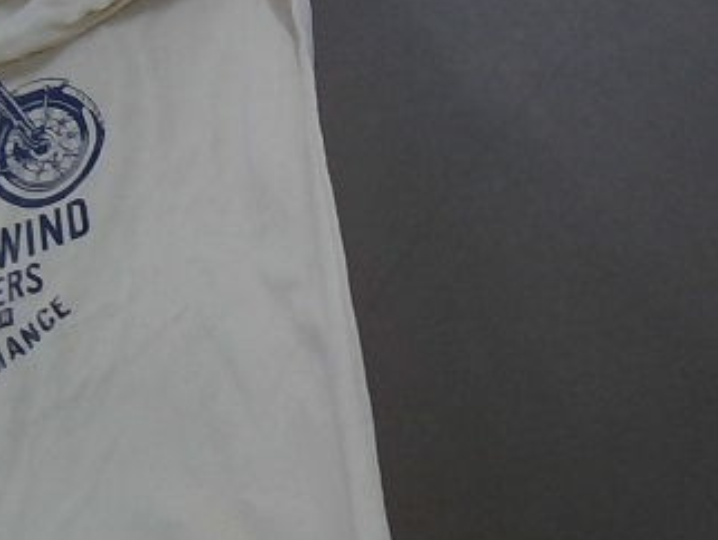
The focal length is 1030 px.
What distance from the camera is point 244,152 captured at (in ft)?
1.26

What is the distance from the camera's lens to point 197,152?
15.28 inches

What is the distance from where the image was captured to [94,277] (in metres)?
0.37

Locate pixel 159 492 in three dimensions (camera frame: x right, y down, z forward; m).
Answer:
(-0.067, 0.075, 0.341)

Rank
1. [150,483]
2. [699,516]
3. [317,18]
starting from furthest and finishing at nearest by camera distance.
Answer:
[317,18], [150,483], [699,516]

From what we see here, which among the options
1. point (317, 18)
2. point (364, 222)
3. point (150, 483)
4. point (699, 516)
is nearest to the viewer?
point (699, 516)

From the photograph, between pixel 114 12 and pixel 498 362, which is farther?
pixel 114 12

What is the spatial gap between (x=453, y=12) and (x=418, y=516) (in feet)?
0.61

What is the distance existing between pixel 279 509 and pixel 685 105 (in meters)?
0.20

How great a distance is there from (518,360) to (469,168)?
0.238 ft

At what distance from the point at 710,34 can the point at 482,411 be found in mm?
156

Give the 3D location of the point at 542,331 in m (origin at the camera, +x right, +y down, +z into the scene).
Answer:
(0.062, 0.021, 0.348)

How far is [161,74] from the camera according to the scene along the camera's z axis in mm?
398

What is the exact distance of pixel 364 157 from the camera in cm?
37.9

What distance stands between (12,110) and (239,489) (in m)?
0.17

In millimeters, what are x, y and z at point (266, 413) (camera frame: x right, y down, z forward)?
(-32, 49, 350)

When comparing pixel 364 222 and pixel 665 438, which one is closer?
pixel 665 438

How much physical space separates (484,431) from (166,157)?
156 mm

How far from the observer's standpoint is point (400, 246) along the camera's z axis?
36.6cm

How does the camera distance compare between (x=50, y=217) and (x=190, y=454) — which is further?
(x=50, y=217)

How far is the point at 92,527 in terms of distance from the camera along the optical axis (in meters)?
0.34

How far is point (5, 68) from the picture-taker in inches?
15.65

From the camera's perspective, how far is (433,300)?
0.36 metres
